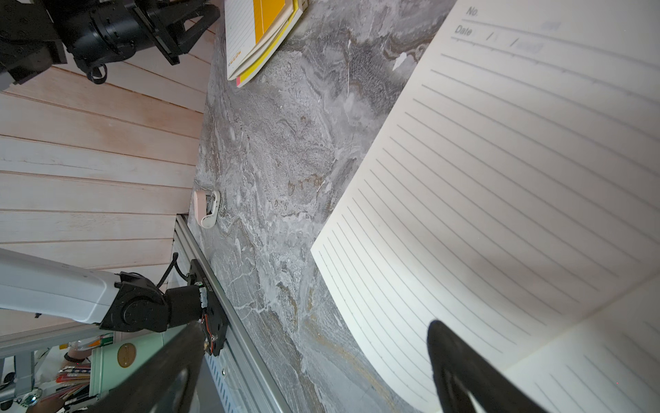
Operator: What's the camera depth reading for the surface at (233, 230)? Answer in centimeters. Digits only.
Robot: 38.1
Operator: Say the depth of the surface at (108, 382). Answer in centimeters. Digits only.
Robot: 58.1
Operator: the camera and the surface at (517, 251) less than 18 cm apart? (Y/N)
Robot: Y.
Operator: The surface at (177, 159) and the surface at (543, 66): which of them is farther from the lens?
Robot: surface at (177, 159)
Operator: How far into the scene is the surface at (365, 137), counting from the camera? Answer in centimeters. Digits only.
Robot: 19.8
